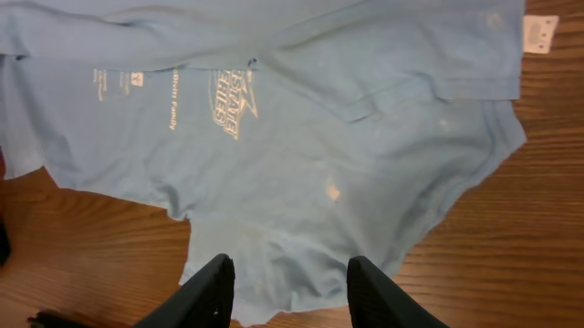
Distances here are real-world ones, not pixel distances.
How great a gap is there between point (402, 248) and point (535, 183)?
0.115m

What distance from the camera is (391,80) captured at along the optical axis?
25.7 centimetres

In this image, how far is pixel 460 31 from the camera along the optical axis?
0.234 metres

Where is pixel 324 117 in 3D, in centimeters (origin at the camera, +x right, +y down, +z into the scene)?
(3.3, -4.3, 28.2)

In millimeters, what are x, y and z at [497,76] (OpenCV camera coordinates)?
(162, -67, 227)

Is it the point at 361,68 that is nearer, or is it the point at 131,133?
the point at 361,68

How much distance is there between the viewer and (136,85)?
362 millimetres

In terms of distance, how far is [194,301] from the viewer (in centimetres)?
6.3

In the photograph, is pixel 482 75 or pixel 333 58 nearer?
pixel 482 75

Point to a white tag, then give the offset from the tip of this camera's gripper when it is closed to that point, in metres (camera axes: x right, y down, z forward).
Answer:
(540, 34), offset (0.187, -0.130, 0.123)

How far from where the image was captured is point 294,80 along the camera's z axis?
0.289 metres

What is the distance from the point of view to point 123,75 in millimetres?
367

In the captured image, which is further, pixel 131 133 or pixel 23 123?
pixel 23 123

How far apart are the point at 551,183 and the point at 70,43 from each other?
553 millimetres

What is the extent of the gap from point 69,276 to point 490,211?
0.569 meters

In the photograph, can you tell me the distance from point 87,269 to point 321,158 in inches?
15.82

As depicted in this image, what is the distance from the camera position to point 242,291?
1.062 feet

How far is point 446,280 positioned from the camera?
26.2 centimetres
